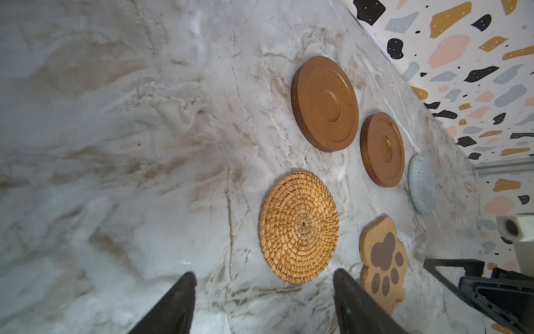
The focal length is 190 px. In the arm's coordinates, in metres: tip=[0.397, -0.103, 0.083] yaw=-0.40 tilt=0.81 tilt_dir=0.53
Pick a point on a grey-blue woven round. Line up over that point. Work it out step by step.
Grey-blue woven round: at (422, 185)
Spot straight below the gripper: (219, 251)
Gap right in the image ≈ 0.383 m
Gap up in the image ≈ 0.067 m
Image right, in the arm's axes = (cos(yaw), sin(yaw)) = (cos(-0.40), sin(-0.40)) = (0.921, -0.389)
Image up, in the arm's axes = (-sin(yaw), cos(yaw)) = (0.389, 0.921)
Move = gap right × image right + gap up × image up = 0.383 × (0.921, -0.389) + 0.067 × (0.389, 0.921) = (0.379, -0.087) m
New position = tip + move = (0.397, -0.103) + (0.379, -0.087) = (0.776, -0.190) m
Distance to move = √(0.379² + (-0.087)²) = 0.389 m
Lined up to begin with (within 0.02 m)? 0.389 ≥ 0.02, so no
